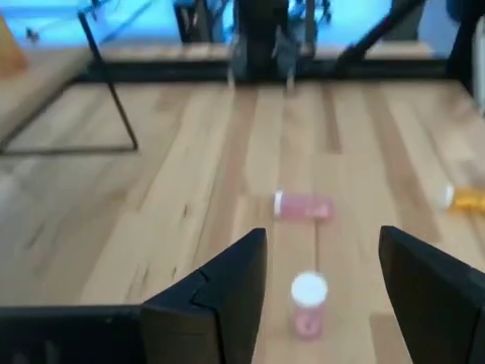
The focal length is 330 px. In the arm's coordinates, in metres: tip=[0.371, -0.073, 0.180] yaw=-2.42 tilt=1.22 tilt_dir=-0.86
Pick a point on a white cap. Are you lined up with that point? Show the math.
White cap: pixel (310, 283)
Going straight down, the gripper lands: below the image
Gap right in the image ≈ 0.004 m
Gap up in the image ≈ 0.064 m
Image right, in the arm's axes = (cos(yaw), sin(yaw)) = (cos(-2.42), sin(-2.42)) = (-0.751, -0.661)
Image up, in the arm's axes = (-sin(yaw), cos(yaw)) = (0.661, -0.751)
Move = gap right × image right + gap up × image up = 0.004 × (-0.751, -0.661) + 0.064 × (0.661, -0.751) = (0.039, -0.051) m
New position = tip + move = (0.371, -0.073) + (0.039, -0.051) = (0.410, -0.124) m
Length of the move = √(0.039² + (-0.051)²) = 0.064 m
Lined up (within 0.02 m)? 0.064 ≥ 0.02, so no
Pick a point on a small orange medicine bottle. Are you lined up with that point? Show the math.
Small orange medicine bottle: pixel (465, 198)
Going straight down, the gripper lands: below the image
Gap right in the image ≈ 0.186 m
Gap up in the image ≈ 0.198 m
Image right, in the arm's axes = (cos(yaw), sin(yaw)) = (cos(-2.42), sin(-2.42)) = (-0.751, -0.661)
Image up, in the arm's axes = (-sin(yaw), cos(yaw)) = (0.661, -0.751)
Move = gap right × image right + gap up × image up = 0.186 × (-0.751, -0.661) + 0.198 × (0.661, -0.751) = (-0.009, -0.272) m
New position = tip + move = (0.371, -0.073) + (-0.009, -0.272) = (0.362, -0.345) m
Length of the move = √((-0.009)² + (-0.272)²) = 0.272 m
Lined up (within 0.02 m)? 0.272 ≥ 0.02, so no
